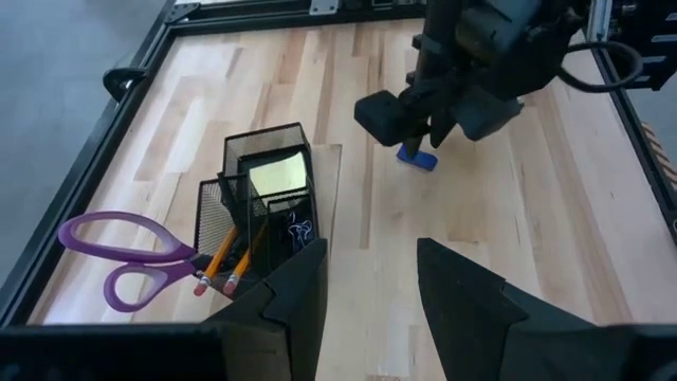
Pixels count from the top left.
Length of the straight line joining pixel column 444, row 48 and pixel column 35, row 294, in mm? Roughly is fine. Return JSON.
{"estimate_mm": 544}
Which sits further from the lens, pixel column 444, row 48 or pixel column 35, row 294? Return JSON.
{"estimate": "pixel column 35, row 294"}
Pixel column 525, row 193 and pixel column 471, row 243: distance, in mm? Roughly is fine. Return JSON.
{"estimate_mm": 95}
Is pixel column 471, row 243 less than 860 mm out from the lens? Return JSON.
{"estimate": true}
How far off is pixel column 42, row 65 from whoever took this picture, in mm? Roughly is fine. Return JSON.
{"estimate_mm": 2202}
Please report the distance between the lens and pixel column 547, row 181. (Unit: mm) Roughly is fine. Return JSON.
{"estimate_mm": 408}
